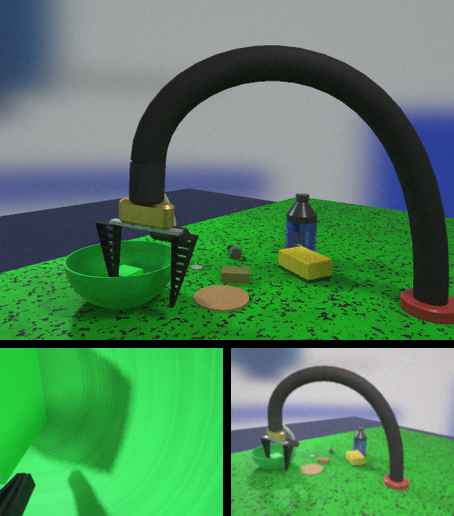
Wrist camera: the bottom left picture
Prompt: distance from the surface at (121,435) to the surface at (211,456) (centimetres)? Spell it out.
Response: Five centimetres

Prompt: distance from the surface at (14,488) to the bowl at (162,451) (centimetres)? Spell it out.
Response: Six centimetres

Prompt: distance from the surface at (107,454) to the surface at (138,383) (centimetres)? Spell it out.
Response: Four centimetres

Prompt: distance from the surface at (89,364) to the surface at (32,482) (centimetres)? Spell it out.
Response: Five centimetres

